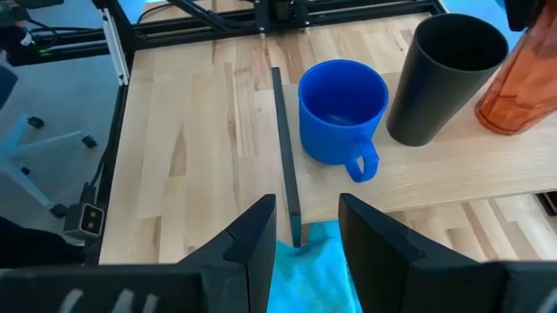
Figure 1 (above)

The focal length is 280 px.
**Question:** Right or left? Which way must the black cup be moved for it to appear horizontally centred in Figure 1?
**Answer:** left

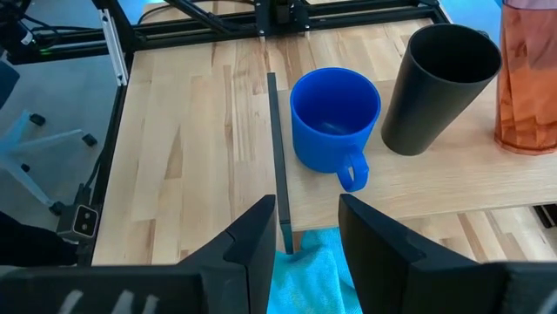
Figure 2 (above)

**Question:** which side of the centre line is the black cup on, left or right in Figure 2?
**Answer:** right

